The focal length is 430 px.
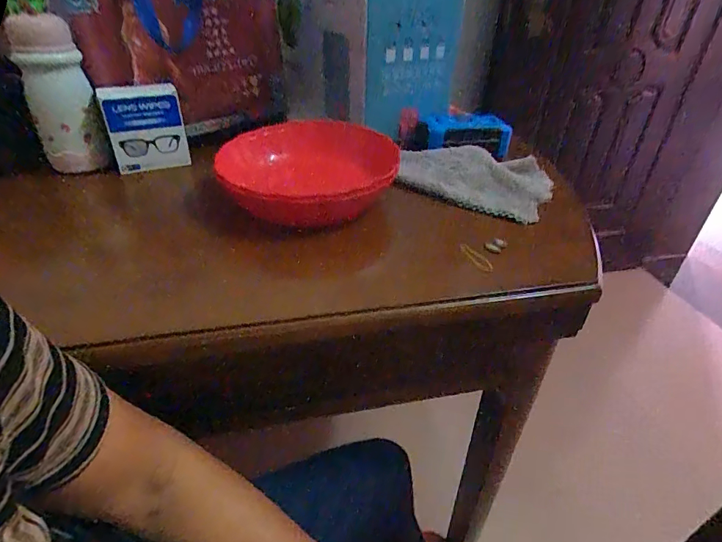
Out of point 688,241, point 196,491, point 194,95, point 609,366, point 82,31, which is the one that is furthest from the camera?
point 609,366

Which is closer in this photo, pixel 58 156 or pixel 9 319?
pixel 9 319

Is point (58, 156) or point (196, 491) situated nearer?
point (196, 491)

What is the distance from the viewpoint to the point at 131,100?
1.807ft

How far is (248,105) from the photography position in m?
0.672

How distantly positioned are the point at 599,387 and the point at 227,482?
5.983 feet

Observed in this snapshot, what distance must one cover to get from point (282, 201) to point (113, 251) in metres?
0.250

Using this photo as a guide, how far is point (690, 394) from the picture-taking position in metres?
1.601

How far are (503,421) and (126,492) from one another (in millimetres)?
455

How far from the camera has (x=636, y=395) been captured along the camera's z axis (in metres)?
1.704

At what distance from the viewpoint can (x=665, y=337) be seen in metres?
1.705

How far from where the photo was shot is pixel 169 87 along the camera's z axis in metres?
0.568

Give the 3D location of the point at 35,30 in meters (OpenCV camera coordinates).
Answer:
(-0.382, -0.282, 0.510)

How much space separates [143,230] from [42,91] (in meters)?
0.204

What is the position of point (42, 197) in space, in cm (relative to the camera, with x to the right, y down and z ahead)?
(-42.2, -9.8, 57.4)

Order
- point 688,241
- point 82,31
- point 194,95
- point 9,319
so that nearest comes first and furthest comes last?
point 9,319 < point 82,31 < point 194,95 < point 688,241

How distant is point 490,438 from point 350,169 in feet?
1.408

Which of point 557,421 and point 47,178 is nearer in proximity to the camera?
point 47,178

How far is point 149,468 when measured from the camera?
0.330 metres

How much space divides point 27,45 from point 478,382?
0.665m

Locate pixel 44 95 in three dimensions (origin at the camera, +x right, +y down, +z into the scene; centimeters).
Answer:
(-39.5, -21.9, 54.2)

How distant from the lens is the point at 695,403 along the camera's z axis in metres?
1.588

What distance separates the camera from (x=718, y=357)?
61.01 inches
